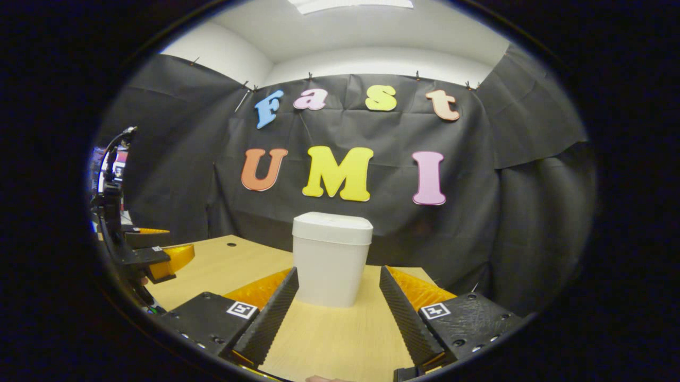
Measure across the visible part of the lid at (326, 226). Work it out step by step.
Physical size ~ 18.8 cm
Opposite edges: (293, 223), (372, 232)
Size in pixels = sqrt((372 - 293)**2 + (232 - 223)**2) = 80 px
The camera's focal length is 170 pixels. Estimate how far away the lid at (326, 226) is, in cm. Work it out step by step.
Distance from the camera = focal length * physical size / size in pixels = 170 * 18.8 / 80 = 40.0 cm
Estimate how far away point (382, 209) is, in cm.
77.2
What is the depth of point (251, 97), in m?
0.978
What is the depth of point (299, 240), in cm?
38.6
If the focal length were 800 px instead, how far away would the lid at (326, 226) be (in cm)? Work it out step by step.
Distance from the camera = focal length * physical size / size in pixels = 800 * 18.8 / 80 = 188.0 cm
